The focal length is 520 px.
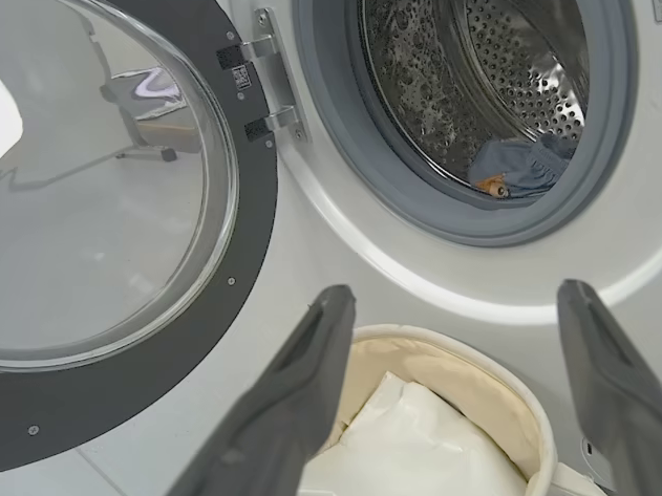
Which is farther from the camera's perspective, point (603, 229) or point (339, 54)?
point (339, 54)

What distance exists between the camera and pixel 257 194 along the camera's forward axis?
2.003ft

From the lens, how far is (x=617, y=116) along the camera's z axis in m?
0.333

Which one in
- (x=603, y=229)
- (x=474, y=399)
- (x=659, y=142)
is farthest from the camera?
(x=474, y=399)

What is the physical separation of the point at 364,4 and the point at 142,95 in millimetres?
238

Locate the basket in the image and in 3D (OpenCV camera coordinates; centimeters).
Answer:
[527,438], at (18.4, 18.4, 47.0)

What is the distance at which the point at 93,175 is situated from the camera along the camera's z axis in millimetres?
520

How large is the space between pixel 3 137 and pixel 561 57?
651mm

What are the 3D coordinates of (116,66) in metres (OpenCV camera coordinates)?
(-0.184, -0.160, 0.496)

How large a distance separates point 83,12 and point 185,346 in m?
0.332

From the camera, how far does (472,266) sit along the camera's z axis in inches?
20.96

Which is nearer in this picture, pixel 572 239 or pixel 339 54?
pixel 572 239

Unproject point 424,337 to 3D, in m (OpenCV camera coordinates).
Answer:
(0.104, 0.102, 0.581)

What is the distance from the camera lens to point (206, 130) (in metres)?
0.552

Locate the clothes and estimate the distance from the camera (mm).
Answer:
(522, 164), 539 mm

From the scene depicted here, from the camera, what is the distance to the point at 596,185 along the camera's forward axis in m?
0.374

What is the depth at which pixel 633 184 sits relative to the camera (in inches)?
13.84

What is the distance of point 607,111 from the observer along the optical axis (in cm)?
33.4

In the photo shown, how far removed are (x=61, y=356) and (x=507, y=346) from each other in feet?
1.381
